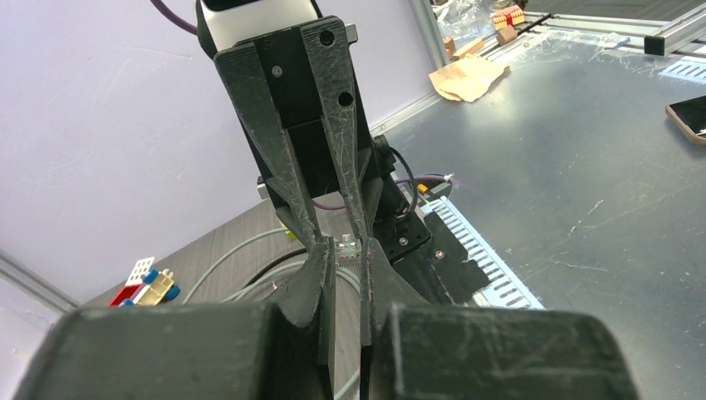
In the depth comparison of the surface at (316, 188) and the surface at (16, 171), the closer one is the surface at (316, 188).
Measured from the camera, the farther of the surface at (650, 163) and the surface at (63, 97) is the surface at (63, 97).
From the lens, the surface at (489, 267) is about 38.8 centimetres away.
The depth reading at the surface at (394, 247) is 46.9 centimetres.
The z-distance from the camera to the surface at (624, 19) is 64.2 centimetres.
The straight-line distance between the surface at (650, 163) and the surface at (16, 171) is 101.3 centimetres.
